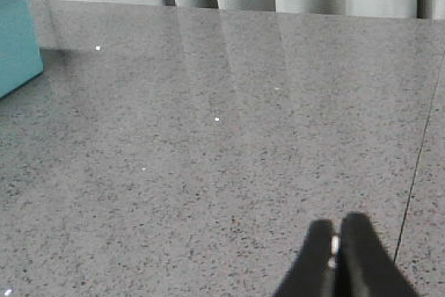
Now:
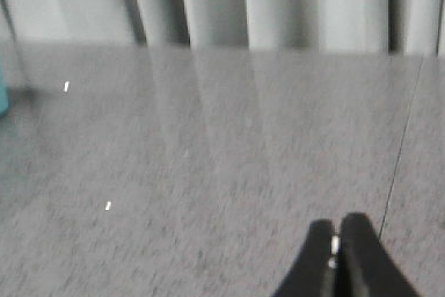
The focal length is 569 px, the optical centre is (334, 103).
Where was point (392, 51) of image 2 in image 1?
[420, 16]
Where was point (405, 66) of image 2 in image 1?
[433, 32]
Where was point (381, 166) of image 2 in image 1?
[409, 136]
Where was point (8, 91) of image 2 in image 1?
[42, 52]
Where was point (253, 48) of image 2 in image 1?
[280, 11]
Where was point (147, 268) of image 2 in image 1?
[183, 231]
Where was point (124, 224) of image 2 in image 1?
[160, 188]
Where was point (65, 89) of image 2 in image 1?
[97, 51]
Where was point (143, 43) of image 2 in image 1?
[171, 5]
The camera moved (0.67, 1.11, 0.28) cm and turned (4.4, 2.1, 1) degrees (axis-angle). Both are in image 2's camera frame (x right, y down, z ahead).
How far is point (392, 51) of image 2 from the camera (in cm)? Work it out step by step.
In image 1: (420, 16)
Lens distortion: small
With the camera's turn undone = (420, 16) rotated by (-4.4, -2.1, -1) degrees = (397, 59)
Disparity in y = 59 - 51 = 8 px, too small to triangulate
Depth ~ 71.8 cm
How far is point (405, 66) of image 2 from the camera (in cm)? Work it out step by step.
In image 1: (433, 32)
Lens distortion: small
With the camera's turn undone = (433, 32) rotated by (-4.4, -2.1, -1) degrees = (410, 75)
Disparity in y = 75 - 66 = 9 px, too small to triangulate
Depth ~ 66.4 cm
